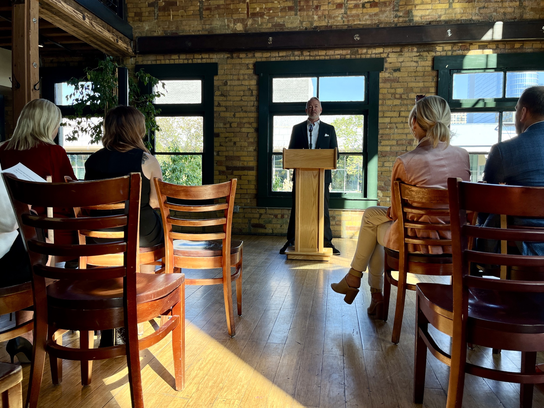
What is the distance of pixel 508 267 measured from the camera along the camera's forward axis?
1.89 metres

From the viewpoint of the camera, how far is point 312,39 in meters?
6.03

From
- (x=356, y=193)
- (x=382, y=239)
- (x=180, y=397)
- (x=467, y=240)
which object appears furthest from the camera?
(x=356, y=193)

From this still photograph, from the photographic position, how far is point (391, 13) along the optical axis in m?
5.94

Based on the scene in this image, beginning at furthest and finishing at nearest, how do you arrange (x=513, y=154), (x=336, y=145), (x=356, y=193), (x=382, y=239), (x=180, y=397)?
(x=356, y=193) > (x=336, y=145) > (x=382, y=239) > (x=513, y=154) > (x=180, y=397)

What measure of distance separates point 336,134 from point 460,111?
2.04m

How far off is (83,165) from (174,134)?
5.85 ft

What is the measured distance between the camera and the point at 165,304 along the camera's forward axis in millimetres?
1587

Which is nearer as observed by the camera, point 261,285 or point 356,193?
point 261,285

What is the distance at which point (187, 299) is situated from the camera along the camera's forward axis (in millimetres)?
3098

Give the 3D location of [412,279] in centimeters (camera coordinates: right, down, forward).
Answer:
(139, 76, 377)

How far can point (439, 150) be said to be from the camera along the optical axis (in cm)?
228

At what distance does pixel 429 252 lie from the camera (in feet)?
7.42

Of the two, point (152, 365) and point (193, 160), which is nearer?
point (152, 365)

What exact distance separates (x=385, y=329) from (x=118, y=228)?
1.84 metres

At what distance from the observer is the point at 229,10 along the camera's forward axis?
626 cm

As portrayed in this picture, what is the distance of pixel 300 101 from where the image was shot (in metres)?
6.28

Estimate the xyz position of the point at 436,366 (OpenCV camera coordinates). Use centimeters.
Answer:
(88, 87, 203)

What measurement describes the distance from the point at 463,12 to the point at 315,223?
4.20 m

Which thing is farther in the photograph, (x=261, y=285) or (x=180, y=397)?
(x=261, y=285)

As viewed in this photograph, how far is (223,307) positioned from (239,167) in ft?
12.5

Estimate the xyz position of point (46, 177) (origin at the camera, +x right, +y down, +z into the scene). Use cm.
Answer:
(-132, -15, 222)

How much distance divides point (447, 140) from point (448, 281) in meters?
2.00
